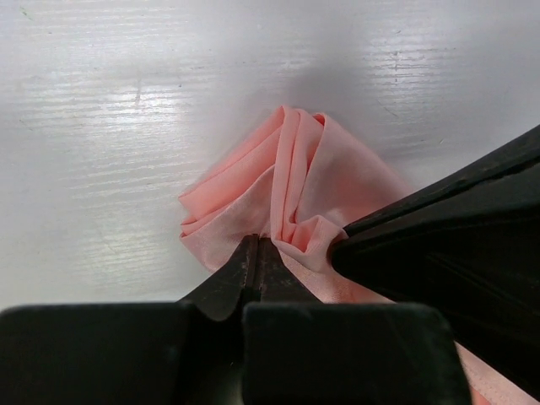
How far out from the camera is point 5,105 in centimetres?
13.5

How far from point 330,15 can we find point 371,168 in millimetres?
69

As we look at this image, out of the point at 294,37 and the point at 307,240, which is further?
the point at 294,37

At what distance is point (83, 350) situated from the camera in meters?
0.03

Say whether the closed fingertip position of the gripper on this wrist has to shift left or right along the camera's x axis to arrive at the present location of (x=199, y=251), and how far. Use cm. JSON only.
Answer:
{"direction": "left", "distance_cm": 2.8}

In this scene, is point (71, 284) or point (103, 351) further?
point (71, 284)

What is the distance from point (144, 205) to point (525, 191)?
5.57 inches

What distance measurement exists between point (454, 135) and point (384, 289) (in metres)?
0.10

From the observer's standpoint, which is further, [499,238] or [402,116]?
[402,116]

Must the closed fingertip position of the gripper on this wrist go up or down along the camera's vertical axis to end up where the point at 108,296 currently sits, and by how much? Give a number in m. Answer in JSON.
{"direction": "down", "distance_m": 0.028}

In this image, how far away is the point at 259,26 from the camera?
140 millimetres

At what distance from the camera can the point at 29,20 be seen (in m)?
0.13

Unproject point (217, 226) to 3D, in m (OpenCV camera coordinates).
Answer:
(-0.024, 0.008, 0.146)

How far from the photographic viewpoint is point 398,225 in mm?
90

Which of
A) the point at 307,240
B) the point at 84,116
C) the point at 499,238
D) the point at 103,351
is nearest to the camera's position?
the point at 103,351

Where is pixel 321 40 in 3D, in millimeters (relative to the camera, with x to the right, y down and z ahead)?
(22, -73, 145)

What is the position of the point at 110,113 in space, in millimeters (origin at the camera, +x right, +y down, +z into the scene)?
(-70, -40, 141)

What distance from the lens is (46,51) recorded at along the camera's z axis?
0.433 feet

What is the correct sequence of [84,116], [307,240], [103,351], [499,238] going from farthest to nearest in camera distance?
[84,116], [307,240], [499,238], [103,351]

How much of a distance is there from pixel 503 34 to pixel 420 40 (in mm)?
42

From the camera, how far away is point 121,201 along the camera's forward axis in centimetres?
15.2

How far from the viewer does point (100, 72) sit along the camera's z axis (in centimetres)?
13.6

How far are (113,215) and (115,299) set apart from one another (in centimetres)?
4.4

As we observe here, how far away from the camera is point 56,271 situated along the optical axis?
15.6cm

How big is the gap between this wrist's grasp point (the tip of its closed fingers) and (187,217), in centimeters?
3.7

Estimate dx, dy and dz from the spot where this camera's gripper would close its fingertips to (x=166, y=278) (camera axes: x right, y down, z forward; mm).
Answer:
(-47, 19, 15)
